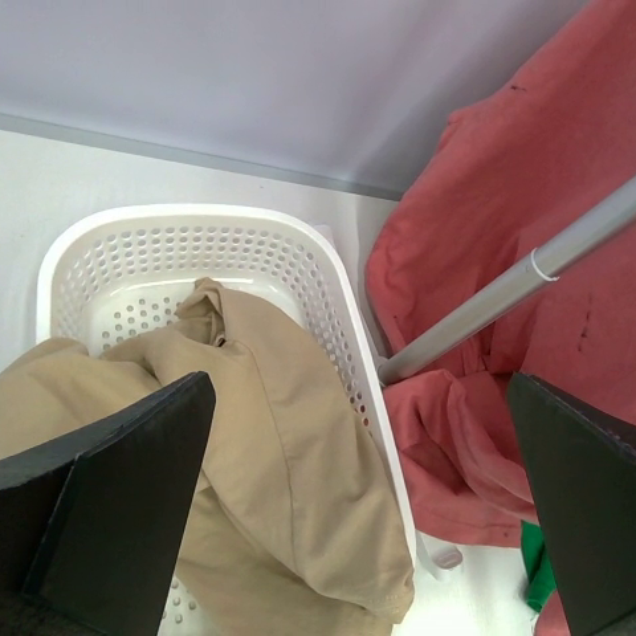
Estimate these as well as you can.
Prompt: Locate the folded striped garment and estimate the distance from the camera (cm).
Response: Not in the image

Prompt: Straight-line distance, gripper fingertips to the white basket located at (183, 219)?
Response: 33.4 cm

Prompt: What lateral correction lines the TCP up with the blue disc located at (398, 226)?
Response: Not in view

